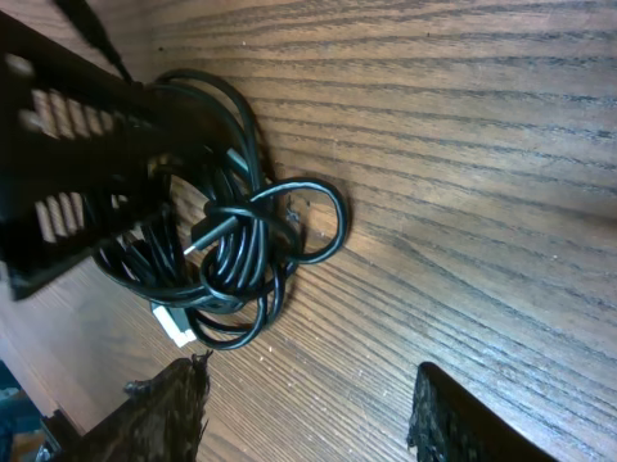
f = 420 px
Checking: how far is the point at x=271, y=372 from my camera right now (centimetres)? Around 21.4 cm.
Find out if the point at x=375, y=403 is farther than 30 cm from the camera No.
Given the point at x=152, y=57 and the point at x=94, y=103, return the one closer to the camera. The point at x=94, y=103.
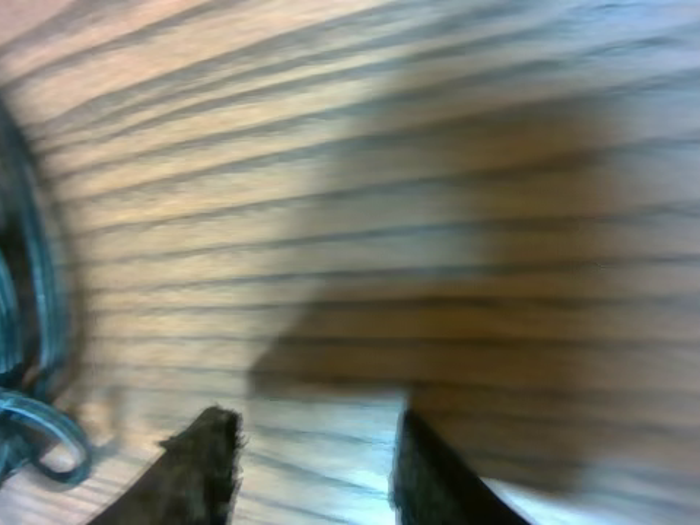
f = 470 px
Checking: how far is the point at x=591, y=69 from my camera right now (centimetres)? Around 7.6 cm.
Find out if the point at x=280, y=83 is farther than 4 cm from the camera Yes.
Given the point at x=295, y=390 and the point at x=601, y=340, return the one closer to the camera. The point at x=601, y=340.
